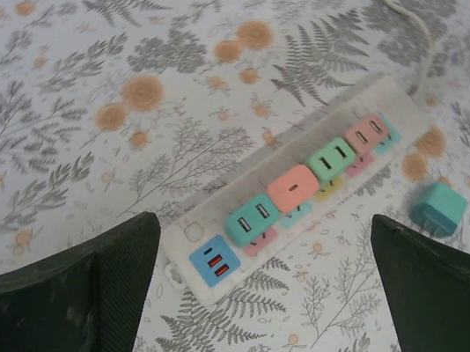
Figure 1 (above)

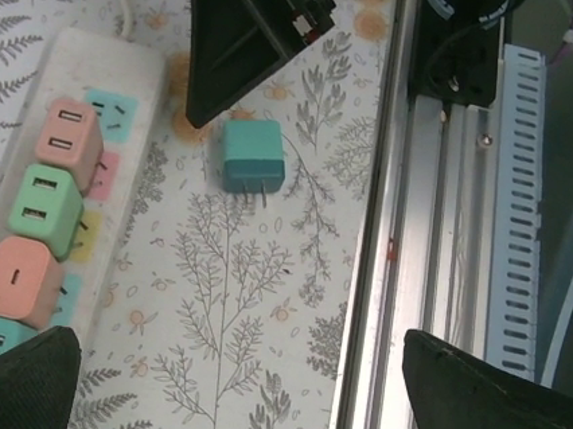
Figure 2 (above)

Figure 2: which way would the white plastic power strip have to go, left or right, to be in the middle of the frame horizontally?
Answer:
Right
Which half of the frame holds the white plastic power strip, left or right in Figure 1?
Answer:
Right
